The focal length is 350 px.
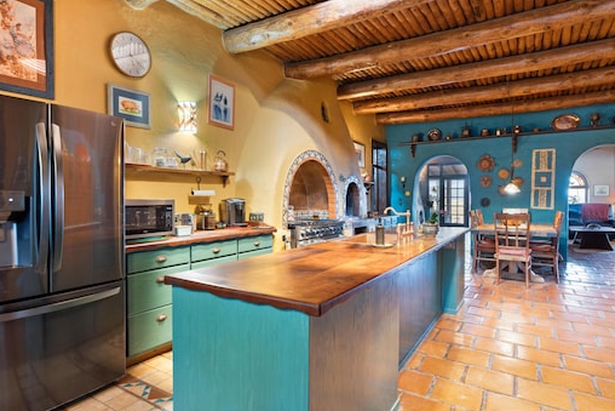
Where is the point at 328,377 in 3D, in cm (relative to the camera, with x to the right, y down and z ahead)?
(9, 70, 143)

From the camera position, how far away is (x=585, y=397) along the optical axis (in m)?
2.29

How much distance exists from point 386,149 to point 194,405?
8.30 metres

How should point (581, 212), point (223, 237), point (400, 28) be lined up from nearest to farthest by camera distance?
1. point (223, 237)
2. point (400, 28)
3. point (581, 212)

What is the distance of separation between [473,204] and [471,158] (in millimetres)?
1084

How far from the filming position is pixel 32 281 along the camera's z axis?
6.69ft

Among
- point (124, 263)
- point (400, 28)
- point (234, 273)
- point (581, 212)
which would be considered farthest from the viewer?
point (581, 212)

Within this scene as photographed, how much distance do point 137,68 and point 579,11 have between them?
4.42m

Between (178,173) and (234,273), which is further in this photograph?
(178,173)

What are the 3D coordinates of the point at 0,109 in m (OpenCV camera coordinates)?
(-1.70, -0.53, 1.91)

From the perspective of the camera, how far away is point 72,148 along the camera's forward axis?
220 cm

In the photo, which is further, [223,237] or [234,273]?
[223,237]

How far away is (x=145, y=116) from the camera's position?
11.0ft

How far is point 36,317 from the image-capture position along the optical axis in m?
2.07

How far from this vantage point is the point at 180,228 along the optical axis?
316 cm

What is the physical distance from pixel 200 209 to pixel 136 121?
3.75ft

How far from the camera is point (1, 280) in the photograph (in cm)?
194

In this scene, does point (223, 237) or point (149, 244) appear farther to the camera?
point (223, 237)

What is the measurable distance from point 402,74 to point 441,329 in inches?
172

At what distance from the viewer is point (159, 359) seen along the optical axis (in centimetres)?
292

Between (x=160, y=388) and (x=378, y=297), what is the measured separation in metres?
1.72

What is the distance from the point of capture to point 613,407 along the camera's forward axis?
2.17 metres

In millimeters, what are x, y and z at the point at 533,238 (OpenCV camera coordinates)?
(4269, 616, 6596)
